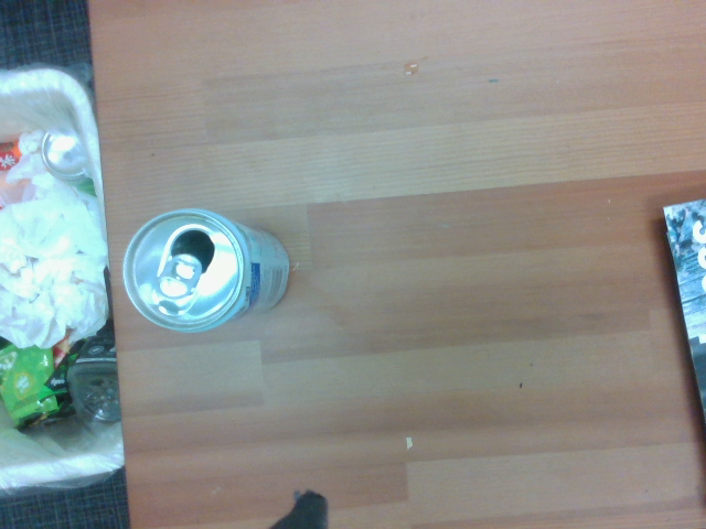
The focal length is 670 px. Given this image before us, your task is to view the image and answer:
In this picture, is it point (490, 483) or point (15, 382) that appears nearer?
point (490, 483)

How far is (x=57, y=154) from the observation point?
1.717ft

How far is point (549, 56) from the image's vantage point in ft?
1.387

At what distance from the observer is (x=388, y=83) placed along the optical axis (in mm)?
425

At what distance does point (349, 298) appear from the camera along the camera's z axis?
1.394ft

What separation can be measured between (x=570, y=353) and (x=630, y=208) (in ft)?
0.320

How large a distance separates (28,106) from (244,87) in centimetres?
19.4

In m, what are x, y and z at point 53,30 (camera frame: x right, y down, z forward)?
(-0.386, -0.291, 0.865)

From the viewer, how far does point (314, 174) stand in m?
0.426

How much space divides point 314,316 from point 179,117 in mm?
154

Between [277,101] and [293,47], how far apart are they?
36 mm

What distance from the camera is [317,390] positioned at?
0.424m

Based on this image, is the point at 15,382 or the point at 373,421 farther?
the point at 15,382

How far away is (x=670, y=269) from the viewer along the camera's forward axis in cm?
42.0

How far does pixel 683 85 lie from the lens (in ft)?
1.379

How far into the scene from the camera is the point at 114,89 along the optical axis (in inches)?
16.88

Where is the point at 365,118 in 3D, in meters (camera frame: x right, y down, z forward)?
(0.007, -0.088, 0.425)

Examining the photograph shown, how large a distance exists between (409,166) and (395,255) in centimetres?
5.7

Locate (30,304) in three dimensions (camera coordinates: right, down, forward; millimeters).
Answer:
(-276, 41, 575)

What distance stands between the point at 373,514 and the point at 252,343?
5.18 inches
